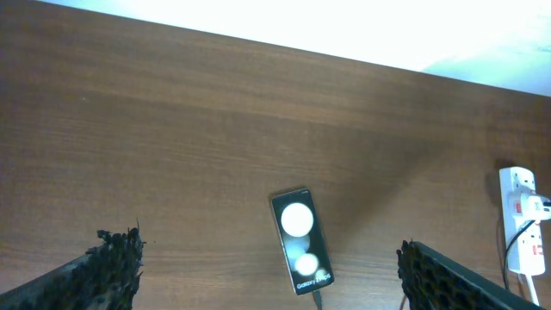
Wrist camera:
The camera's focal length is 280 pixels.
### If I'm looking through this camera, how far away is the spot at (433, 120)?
about 58.2 centimeters

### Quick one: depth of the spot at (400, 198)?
about 53.0 centimeters

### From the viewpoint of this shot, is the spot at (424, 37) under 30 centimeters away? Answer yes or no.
no

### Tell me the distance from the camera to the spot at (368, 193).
about 51.9 centimeters

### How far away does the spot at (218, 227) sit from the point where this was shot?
about 45.3 centimeters

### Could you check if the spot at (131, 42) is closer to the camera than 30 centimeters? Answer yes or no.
no

